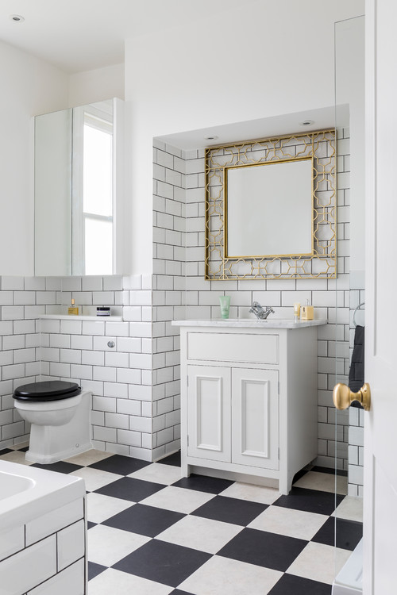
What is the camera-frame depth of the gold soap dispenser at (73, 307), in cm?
421.9
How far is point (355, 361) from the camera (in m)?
1.580
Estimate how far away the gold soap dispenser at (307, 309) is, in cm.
349.6
